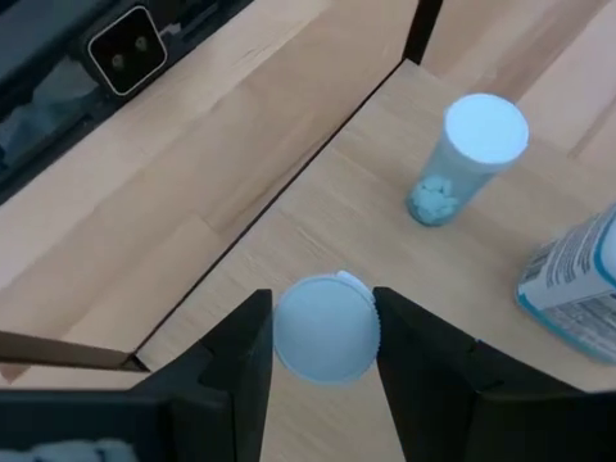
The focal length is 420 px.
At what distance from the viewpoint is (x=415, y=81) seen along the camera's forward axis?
215mm

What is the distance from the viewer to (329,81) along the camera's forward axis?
0.892 ft

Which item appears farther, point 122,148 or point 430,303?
point 122,148

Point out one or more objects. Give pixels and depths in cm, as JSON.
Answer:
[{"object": "white cap", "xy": [322, 329], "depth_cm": 9.8}]

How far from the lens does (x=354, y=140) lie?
0.667 ft

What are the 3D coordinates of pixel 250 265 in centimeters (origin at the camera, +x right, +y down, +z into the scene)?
(-2.5, 1.5, 18.2)

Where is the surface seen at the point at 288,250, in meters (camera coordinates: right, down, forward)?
(-0.009, 0.009, 0.184)

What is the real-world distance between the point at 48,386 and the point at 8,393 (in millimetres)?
221

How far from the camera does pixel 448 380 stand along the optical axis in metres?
0.067

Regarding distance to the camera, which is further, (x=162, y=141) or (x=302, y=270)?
(x=162, y=141)

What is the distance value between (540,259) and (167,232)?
0.607ft

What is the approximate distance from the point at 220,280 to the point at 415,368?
116 millimetres

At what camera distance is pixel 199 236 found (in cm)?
23.3

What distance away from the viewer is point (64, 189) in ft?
0.793

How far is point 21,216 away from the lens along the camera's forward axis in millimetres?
235

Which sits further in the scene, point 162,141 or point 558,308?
point 162,141

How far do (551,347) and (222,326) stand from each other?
15.0 cm

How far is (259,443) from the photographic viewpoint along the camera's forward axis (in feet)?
0.276
